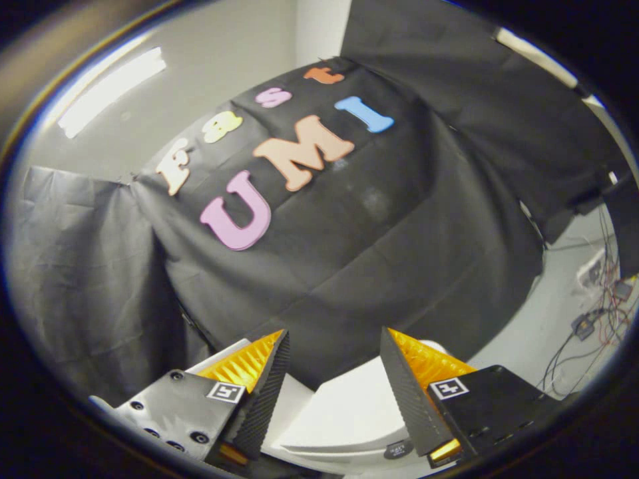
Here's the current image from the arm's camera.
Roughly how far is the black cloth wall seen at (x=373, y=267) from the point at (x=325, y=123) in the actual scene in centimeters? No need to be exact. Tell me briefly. Straight line: 74 centimetres.
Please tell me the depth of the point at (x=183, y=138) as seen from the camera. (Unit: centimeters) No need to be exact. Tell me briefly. 92 centimetres.
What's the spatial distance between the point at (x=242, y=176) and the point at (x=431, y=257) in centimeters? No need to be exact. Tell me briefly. Approximately 85 centimetres.
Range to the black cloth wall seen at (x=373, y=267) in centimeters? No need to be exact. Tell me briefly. Roughly 75 centimetres.
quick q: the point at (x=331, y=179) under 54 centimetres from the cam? no
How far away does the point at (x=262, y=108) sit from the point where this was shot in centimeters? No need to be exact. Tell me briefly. 91 centimetres or so.
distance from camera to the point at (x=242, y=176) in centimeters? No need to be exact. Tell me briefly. 86 centimetres or so.
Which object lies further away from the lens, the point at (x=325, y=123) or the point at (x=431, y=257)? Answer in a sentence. The point at (x=325, y=123) lies farther out.
